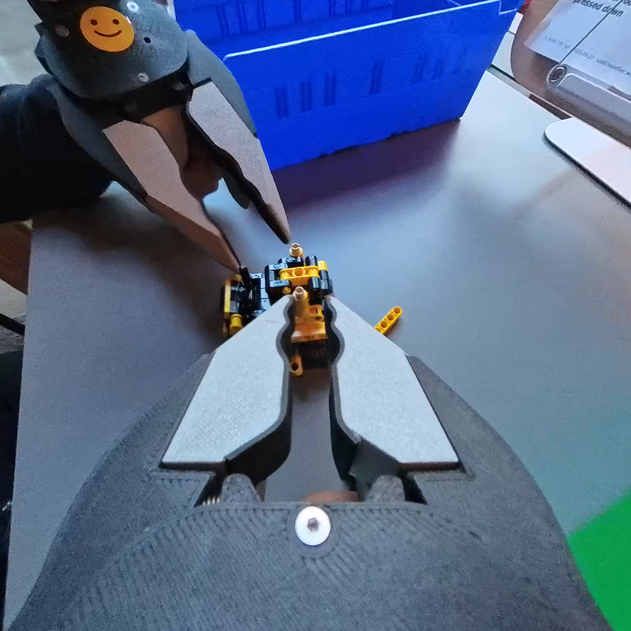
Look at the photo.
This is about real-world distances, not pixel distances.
range pixel column 294, row 81 to pixel column 152, row 160: 6.1 in.
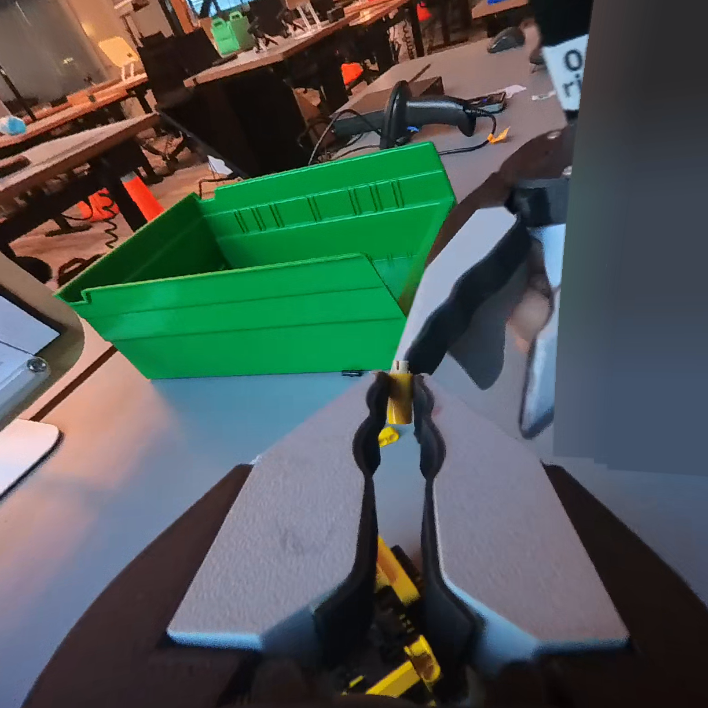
range pixel column 210, row 212 to pixel column 406, row 28: 197.2 in.
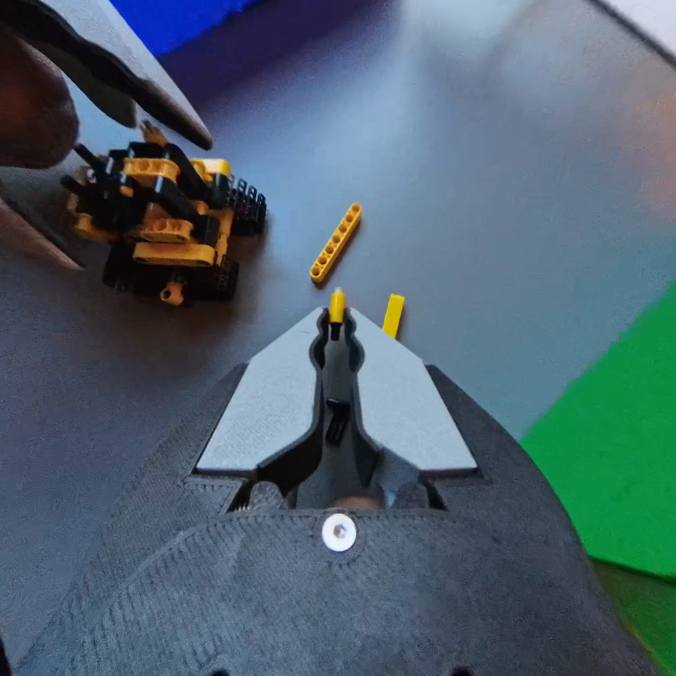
range pixel column 457, row 35 to pixel column 654, row 359: 10.3 in.
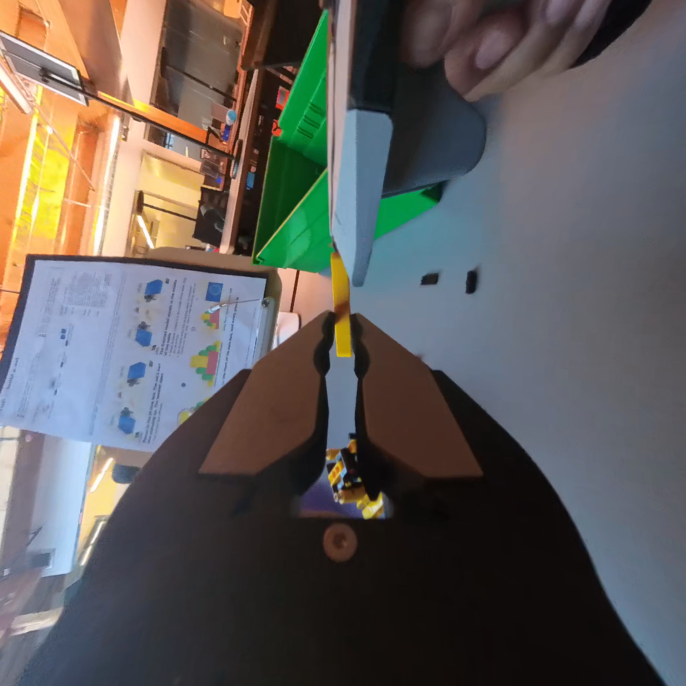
range pixel column 339, row 93 to pixel column 366, row 144: 0.9 in.
